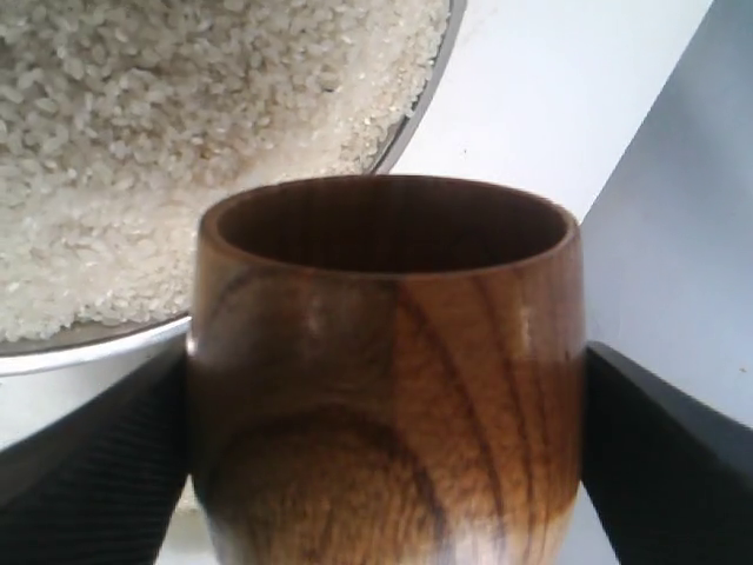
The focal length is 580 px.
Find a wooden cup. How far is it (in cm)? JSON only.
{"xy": [385, 341], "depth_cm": 7.6}
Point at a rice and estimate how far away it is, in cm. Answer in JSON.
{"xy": [147, 108], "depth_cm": 14.7}
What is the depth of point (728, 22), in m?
0.56
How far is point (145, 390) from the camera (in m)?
0.09
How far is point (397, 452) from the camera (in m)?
0.08
